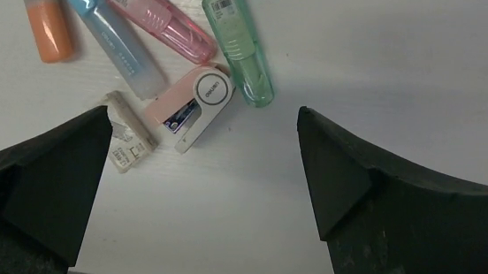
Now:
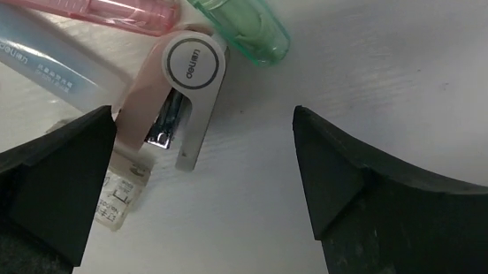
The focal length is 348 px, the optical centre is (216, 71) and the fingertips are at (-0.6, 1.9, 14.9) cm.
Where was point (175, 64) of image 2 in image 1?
[201, 85]
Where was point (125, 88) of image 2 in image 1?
[164, 87]
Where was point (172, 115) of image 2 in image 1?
[186, 114]
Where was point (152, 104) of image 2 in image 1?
[177, 103]
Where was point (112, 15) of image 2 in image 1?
[174, 41]
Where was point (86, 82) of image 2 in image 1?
[143, 74]
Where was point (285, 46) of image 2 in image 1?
[269, 99]
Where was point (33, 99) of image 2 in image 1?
[105, 71]
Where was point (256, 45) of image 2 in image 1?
[252, 92]
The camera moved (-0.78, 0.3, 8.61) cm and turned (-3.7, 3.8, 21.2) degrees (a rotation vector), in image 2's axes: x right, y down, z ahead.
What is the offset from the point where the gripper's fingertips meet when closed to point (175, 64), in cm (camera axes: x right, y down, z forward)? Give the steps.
In image 1: (201, 85)
Lens distortion: small
Corrected for the turn = (201, 85) rotated by (3.7, -3.8, -21.2) degrees = (180, 72)
Disparity in y = 72 - 64 = 8 px, too small to triangulate
Depth by eye ≈ 14.0 cm
Right of the camera = (x - centre x) * depth / focal length = (175 - 216) * 14.0 / 348 = -1.6 cm
Down from the camera = (y - centre y) * depth / focal length = (64 - 71) * 14.0 / 348 = -0.3 cm
From the fingertips = (right, down, depth) - fingertips = (-1.6, -0.3, 14.0) - (-0.6, 1.9, 14.9) = (-1.0, -2.2, -0.9) cm
Between the fingers? no
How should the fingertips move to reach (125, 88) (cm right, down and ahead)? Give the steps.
In image 1: (164, 87)
Lens distortion: small
Corrected for the turn = (164, 87) rotated by (3.7, -3.8, -21.2) degrees = (146, 87)
Disparity in x = 146 - 125 = 21 px
Pixels from centre = 146 - 216 = -70 px
Depth = (focal length * move right - pixels from centre * move ahead) / disparity = (348 * (-0.78) - (-70) * 8.61) / 21 = (-271.44 - (-602.7)) / 21 = 331.26 / 21 = 15.8 cm
Right of the camera = (x - centre x) * depth / focal length = (125 - 216) * 15.8 / 348 = -4.1 cm
Down from the camera = (y - centre y) * depth / focal length = (88 - 71) * 15.8 / 348 = 0.8 cm
From the fingertips = (right, down, depth) - fingertips = (-4.1, 0.8, 15.8) - (-0.6, 1.9, 14.9) = (-3.5, -1.1, 0.9) cm
Between the fingers? maybe
